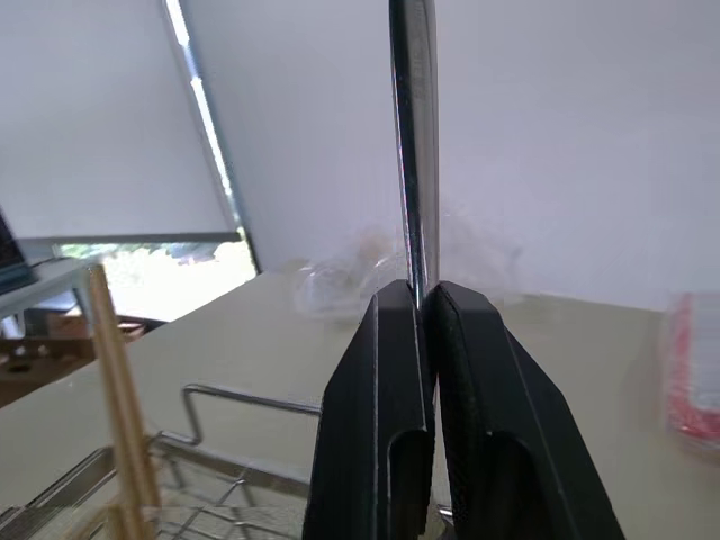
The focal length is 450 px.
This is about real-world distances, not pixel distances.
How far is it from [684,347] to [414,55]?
382mm

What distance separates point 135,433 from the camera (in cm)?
20.9

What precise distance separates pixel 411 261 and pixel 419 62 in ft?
0.123

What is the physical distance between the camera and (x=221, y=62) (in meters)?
0.878

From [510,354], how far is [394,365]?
0.018 m

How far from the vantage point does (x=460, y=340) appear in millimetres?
71

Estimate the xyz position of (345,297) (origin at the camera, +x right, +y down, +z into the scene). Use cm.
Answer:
(-1.0, 3.6, 57.4)

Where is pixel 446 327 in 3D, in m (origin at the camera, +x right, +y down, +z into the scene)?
(0.016, 0.010, 0.077)

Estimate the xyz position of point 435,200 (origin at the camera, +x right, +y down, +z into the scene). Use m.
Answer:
(0.016, -0.014, 0.087)

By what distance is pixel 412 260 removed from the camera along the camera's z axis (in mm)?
91

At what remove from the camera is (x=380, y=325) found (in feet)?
0.252

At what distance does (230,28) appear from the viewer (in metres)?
0.834

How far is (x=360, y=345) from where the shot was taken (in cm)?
7.4

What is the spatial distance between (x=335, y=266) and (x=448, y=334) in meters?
0.519

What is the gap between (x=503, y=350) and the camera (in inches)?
2.71

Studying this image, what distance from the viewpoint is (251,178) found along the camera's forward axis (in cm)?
96.5
